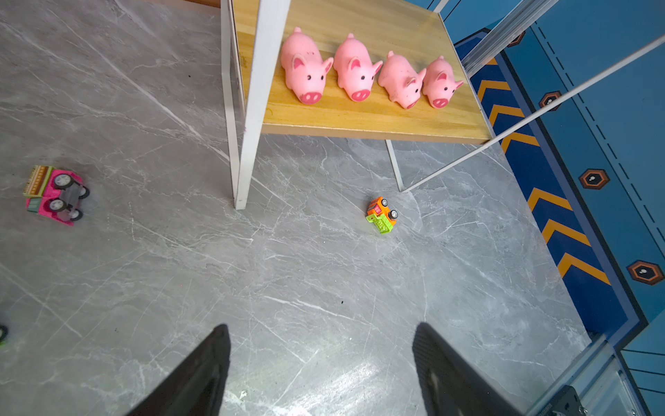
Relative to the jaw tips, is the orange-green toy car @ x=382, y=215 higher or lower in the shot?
higher
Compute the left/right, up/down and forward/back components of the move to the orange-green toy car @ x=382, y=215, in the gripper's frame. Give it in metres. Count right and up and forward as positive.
0.092, -0.087, 0.249
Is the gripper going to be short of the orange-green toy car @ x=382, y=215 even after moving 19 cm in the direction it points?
yes
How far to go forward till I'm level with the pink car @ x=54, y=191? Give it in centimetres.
13.8
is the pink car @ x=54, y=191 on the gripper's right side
no
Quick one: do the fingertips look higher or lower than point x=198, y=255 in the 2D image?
lower
